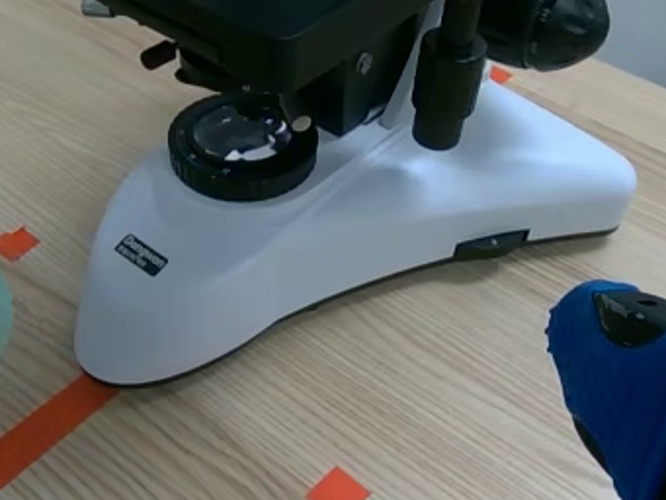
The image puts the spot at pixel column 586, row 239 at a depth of 42.9 cm.
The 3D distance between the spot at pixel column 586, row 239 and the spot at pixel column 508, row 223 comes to 6.9 cm.
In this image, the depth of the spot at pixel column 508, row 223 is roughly 38.8 cm.
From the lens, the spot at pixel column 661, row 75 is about 139.8 cm away.
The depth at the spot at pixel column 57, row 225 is 40.8 cm.
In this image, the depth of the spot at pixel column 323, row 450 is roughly 32.5 cm.
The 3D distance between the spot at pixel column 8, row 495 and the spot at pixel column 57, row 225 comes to 15.6 cm.
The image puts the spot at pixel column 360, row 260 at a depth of 35.6 cm.
